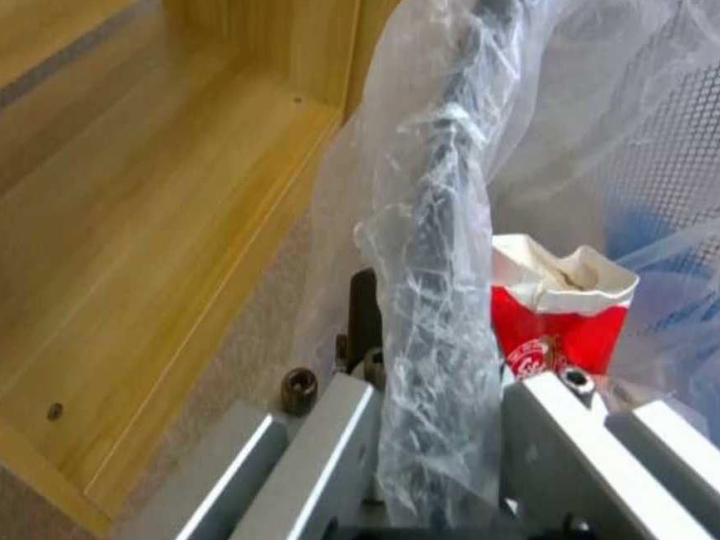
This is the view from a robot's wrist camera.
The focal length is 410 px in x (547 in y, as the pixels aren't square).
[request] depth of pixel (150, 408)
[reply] Close to 455 millimeters.
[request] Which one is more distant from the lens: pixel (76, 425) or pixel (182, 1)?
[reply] My answer is pixel (182, 1).
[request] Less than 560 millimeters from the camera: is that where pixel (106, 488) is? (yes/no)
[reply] Yes.
